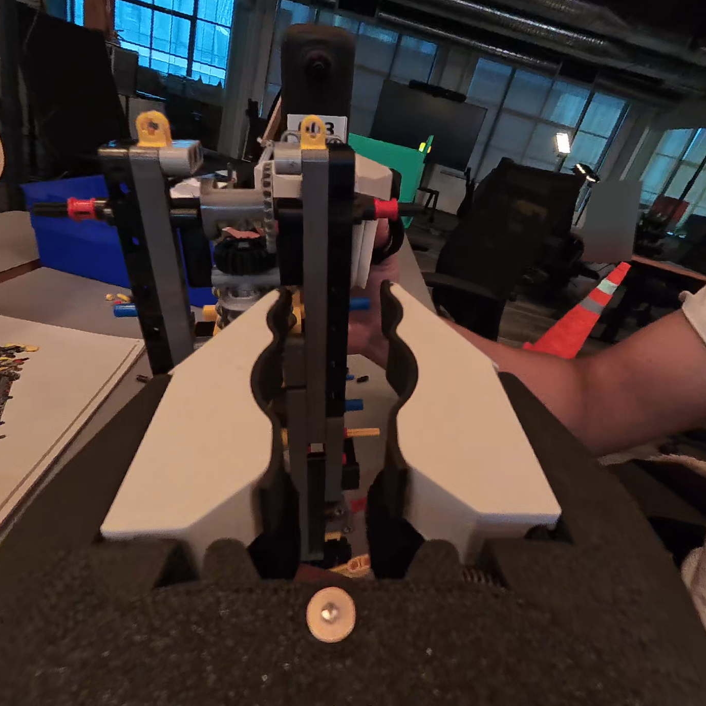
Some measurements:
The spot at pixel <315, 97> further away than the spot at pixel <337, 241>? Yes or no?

yes

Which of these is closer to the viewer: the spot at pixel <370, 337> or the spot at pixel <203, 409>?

Of the spot at pixel <370, 337> and the spot at pixel <203, 409>, the lower depth value goes to the spot at pixel <203, 409>.

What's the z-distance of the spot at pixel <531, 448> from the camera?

In this image, the depth of the spot at pixel <531, 448> is roughly 7.9 centimetres.

